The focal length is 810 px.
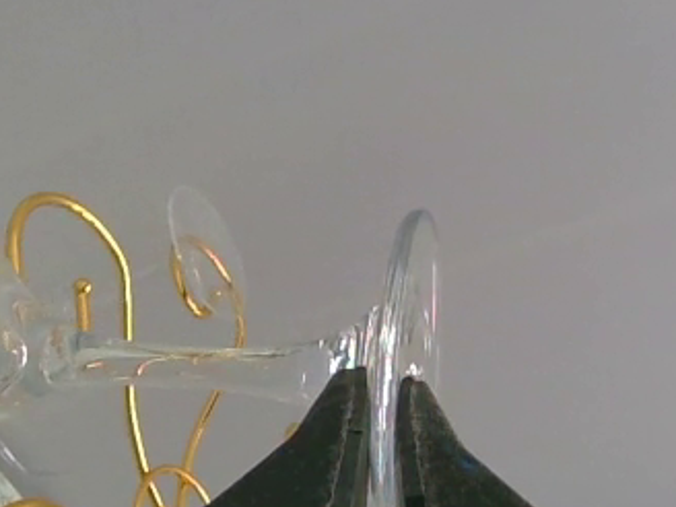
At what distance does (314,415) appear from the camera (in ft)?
0.391

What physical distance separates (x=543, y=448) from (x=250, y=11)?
1.384ft

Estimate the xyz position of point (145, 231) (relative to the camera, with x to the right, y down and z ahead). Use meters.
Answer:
(-0.137, -0.015, 0.593)

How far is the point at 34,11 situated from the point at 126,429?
0.332 meters

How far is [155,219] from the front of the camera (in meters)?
0.588

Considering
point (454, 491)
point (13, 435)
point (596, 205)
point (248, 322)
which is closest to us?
point (454, 491)

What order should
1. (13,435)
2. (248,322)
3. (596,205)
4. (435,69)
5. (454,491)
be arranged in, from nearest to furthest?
(454,491) < (435,69) < (596,205) < (248,322) < (13,435)

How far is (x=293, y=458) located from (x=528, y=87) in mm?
471

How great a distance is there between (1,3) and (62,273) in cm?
19.2

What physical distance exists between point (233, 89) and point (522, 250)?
0.233 m

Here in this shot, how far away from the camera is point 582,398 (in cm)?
64.8

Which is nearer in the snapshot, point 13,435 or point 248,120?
point 248,120

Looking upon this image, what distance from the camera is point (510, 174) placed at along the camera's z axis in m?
0.562

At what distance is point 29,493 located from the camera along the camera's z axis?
704 mm

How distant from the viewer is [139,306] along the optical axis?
2.044 feet

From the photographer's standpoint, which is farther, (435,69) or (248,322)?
(248,322)

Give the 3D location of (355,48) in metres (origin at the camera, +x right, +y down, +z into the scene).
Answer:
(0.012, -0.131, 0.525)

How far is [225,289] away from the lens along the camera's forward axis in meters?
0.594

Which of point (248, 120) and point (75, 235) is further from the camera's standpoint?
point (75, 235)

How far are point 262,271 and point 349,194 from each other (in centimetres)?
8.9

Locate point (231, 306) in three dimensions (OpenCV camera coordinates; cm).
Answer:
(-7.7, 3.9, 60.2)

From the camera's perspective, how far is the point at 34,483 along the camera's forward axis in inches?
27.86

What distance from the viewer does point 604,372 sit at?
0.635 meters
